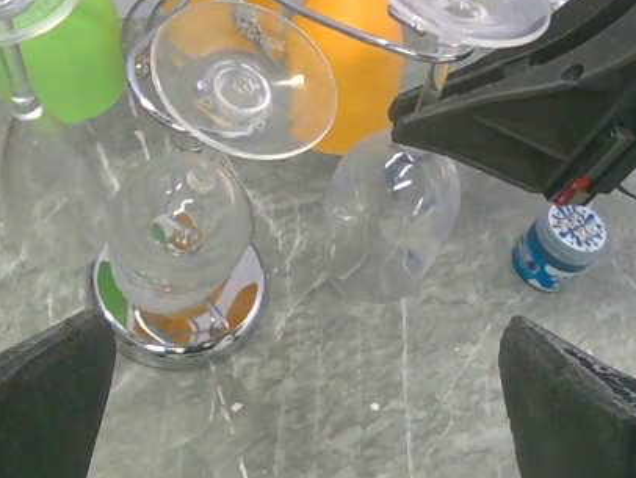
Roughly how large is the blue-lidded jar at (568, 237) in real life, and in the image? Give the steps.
Real size: about 8.9 cm
Edge pixels: (522, 278), (594, 214)
Size in pixels = sqrt((594 - 522)^2 + (278 - 214)^2) = 96 px
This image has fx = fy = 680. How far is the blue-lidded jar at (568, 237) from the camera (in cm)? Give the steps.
Distance = focal length * real size / size in pixels = 680 * 8.9 / 96 = 63.0 cm
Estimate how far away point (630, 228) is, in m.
0.736
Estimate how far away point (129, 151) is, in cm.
62.2
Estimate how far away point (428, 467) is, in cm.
53.3
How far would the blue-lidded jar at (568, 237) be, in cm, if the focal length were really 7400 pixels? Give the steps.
Distance = focal length * real size / size in pixels = 7400 * 8.9 / 96 = 686.0 cm
